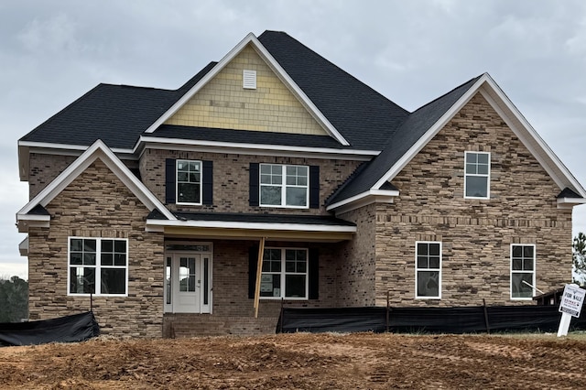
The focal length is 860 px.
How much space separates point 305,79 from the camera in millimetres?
32062

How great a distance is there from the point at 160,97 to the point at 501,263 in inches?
550

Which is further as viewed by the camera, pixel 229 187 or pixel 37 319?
pixel 229 187

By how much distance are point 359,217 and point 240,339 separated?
7.92 m

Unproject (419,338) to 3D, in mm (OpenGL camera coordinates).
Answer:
(2773, -3134, -18781)

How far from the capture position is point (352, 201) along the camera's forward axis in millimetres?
26203

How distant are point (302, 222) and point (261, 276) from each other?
2.36 meters

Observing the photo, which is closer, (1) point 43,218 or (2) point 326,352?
(2) point 326,352

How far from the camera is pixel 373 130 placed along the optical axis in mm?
30156

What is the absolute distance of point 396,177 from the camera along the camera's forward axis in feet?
83.2

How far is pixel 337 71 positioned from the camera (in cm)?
3322

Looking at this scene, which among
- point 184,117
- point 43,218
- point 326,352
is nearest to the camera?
point 326,352

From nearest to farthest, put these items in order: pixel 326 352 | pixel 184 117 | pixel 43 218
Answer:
pixel 326 352, pixel 43 218, pixel 184 117

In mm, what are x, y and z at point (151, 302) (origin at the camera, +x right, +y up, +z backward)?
(-4026, -3062, -24438)

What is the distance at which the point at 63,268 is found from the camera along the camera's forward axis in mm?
23875

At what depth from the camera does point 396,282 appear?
2495cm

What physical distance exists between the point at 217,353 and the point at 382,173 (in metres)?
10.9

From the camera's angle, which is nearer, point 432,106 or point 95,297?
point 95,297

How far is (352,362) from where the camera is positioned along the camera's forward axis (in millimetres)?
15141

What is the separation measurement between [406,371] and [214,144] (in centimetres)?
1444

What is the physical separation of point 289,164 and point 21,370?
14.8 metres

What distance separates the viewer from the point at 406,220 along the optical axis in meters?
25.3

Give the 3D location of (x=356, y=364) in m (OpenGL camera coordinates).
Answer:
(1.10, -2.93, -14.84)
